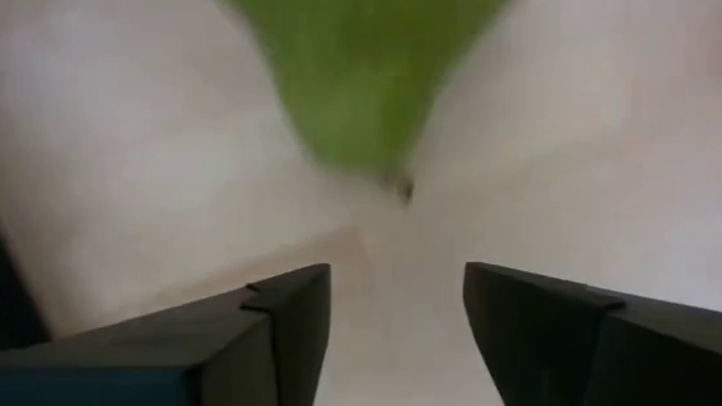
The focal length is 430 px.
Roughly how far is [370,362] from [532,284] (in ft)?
0.296

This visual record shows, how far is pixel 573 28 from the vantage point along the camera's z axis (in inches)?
4.98

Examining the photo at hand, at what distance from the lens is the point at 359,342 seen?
0.153 meters

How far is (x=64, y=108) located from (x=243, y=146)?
6.3 cm

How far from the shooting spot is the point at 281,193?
0.470 feet

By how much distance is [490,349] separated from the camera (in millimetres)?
94

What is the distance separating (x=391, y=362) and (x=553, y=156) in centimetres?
9.1

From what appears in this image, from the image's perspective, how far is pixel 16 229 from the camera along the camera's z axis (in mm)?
152

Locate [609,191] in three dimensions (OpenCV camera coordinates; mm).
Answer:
(79, -3, 136)

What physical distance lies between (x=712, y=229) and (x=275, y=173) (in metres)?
0.141

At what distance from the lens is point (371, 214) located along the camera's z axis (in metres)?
0.143

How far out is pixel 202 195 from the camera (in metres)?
0.145

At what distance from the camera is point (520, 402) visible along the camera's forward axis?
0.280 feet

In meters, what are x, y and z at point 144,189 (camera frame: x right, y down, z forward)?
(-0.075, -0.005, 0.146)

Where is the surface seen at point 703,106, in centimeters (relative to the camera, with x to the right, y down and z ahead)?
(10.2, -2.9, 12.7)

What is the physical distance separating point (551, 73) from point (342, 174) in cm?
7.1

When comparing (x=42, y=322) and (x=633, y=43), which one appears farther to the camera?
(x=42, y=322)

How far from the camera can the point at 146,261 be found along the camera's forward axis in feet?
0.497

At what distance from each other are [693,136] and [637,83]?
0.024 metres
